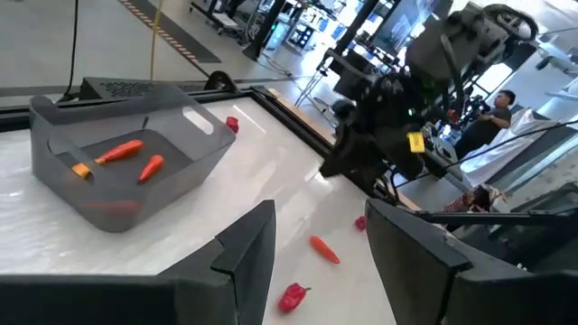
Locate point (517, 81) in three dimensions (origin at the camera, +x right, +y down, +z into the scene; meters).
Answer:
(3.283, -1.219, 4.212)

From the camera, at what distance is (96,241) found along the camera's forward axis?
0.924 feet

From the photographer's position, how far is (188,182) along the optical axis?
0.359 meters

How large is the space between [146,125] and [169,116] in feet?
0.121

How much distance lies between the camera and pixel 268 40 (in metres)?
4.409

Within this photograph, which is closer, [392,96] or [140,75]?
[392,96]

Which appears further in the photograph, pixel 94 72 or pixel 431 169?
pixel 94 72

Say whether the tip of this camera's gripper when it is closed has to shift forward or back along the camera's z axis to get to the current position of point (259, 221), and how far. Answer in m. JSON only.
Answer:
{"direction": "back", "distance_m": 0.023}

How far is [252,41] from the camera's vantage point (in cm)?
439.5

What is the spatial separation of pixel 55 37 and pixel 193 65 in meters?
1.217

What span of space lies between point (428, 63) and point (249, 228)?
284mm

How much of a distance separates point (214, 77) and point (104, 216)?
0.501 metres

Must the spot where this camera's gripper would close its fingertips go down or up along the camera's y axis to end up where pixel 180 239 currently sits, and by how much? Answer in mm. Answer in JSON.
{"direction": "down", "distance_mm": 66}

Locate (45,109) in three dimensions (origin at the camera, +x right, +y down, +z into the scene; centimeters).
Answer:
(-23.2, -5.3, 27.4)

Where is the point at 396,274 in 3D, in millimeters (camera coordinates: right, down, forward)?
(29, 30, 81)

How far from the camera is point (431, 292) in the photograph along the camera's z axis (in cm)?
6.4

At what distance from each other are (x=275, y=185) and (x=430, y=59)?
320 mm

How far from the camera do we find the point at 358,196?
677mm

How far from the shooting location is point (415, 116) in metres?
0.352

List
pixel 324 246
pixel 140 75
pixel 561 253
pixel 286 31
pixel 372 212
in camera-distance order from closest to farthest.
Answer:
1. pixel 372 212
2. pixel 324 246
3. pixel 561 253
4. pixel 140 75
5. pixel 286 31

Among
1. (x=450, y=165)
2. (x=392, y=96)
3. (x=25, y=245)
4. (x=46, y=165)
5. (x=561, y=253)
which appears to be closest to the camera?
(x=25, y=245)

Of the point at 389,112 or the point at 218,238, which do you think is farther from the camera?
the point at 389,112

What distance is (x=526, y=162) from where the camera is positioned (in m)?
3.655

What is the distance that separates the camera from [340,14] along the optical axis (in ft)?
14.199

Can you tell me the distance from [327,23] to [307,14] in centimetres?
32.7

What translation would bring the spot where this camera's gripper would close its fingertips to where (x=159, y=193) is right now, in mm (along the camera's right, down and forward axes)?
(-144, 9, 185)

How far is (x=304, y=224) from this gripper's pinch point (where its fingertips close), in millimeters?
385
